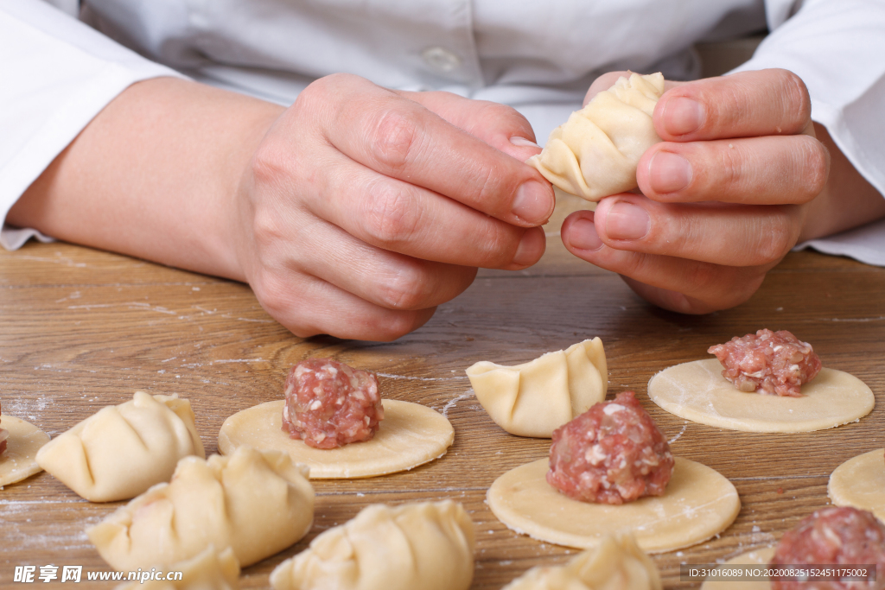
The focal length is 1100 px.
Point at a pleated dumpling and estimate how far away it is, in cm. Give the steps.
Pixel: (212, 512)
Opposite edges: (93, 542), (310, 487)
Span in the image = sqrt((310 - 93)^2 + (542 - 487)^2) = 224 px
Actual span: about 7.0 cm
Depth = focal length * actual span / span in the image = 1100 * 7.0 / 224 = 34.4 cm
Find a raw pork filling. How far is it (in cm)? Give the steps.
Pixel: (611, 453)
Opposite edges: (550, 464), (668, 445)
Span in the image = sqrt((668 - 550)^2 + (464 - 445)^2) = 120 px
Actual span: about 4.0 cm
Depth = focal length * actual span / span in the image = 1100 * 4.0 / 120 = 36.7 cm
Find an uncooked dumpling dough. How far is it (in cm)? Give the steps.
Pixel: (639, 517)
Opposite edges: (489, 507), (739, 510)
Span in the image = sqrt((739 - 489)^2 + (510 - 507)^2) = 250 px
Actual span: about 8.1 cm
Depth = focal length * actual span / span in the image = 1100 * 8.1 / 250 = 35.6 cm
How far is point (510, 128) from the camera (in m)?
0.46
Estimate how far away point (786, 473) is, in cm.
38.2
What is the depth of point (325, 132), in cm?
44.2
